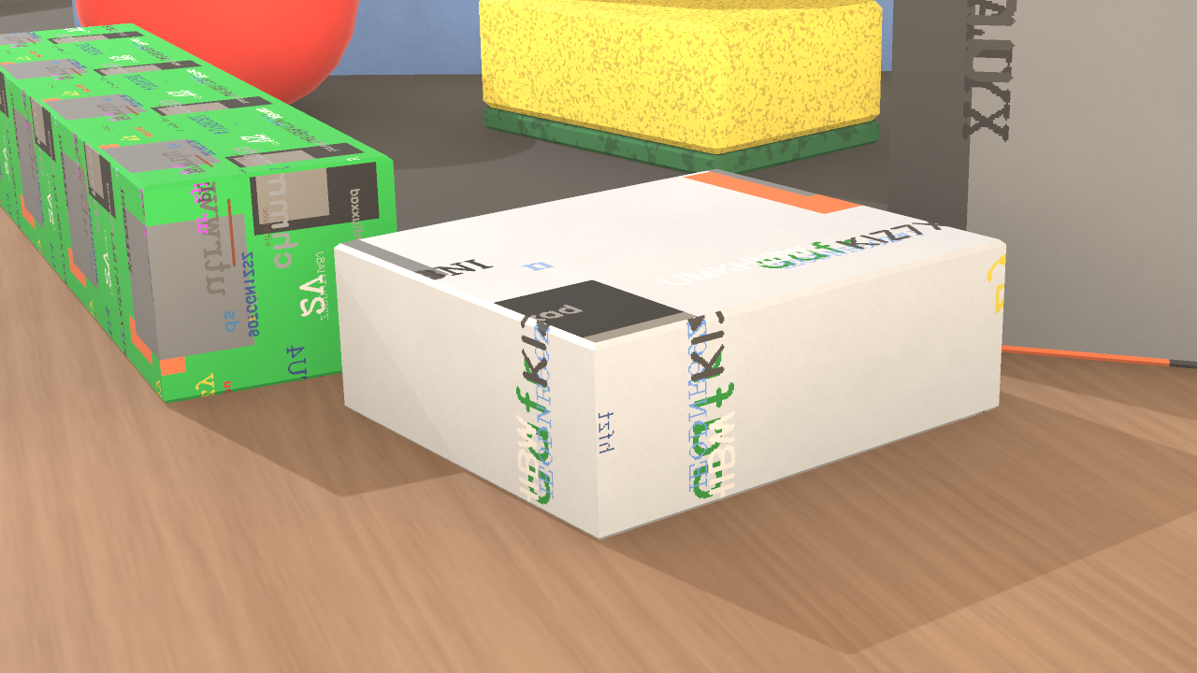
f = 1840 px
Seen from the camera, the sponge at (x=685, y=78) lies at a depth of 459 mm.
From where the picture was taken, the box at (x=184, y=206) is about 305 mm away.
In this image, the depth of pixel (x=673, y=136) is roughly 467 mm.
The distance between the lens and pixel (x=241, y=120) is 354 mm.
The vector from the sponge at (x=685, y=78) to pixel (x=1176, y=464) has a length of 210 mm.
The range from the camera to pixel (x=280, y=293) is 317 mm.
